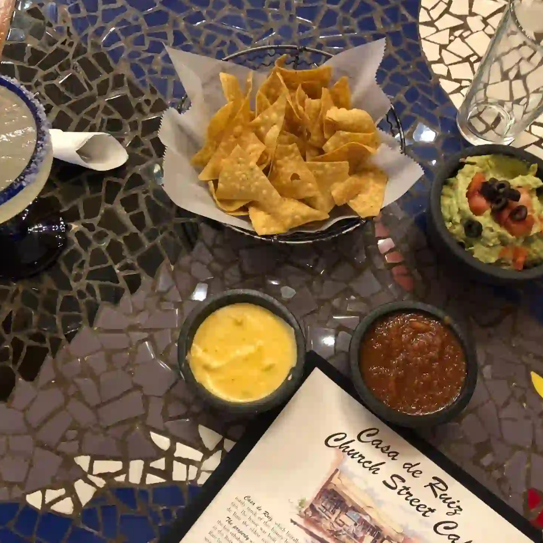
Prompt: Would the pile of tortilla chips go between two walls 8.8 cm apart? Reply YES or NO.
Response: NO

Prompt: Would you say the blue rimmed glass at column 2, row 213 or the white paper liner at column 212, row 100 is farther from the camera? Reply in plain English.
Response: The white paper liner is further away.

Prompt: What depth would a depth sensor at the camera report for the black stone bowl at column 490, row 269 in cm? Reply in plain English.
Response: Its depth is about 62.7 cm.

